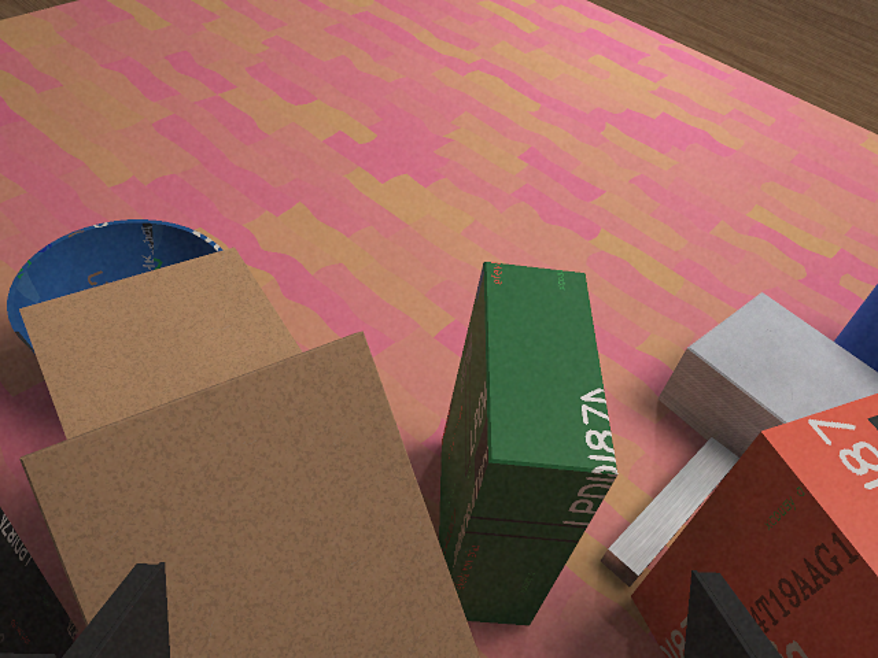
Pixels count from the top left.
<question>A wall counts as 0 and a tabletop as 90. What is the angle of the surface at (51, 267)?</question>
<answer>About 21°</answer>
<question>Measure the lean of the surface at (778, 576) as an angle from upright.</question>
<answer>About 0°</answer>
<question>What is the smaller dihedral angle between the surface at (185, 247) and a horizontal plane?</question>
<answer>About 69°</answer>
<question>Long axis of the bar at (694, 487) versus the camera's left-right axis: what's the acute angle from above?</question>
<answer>About 45°</answer>
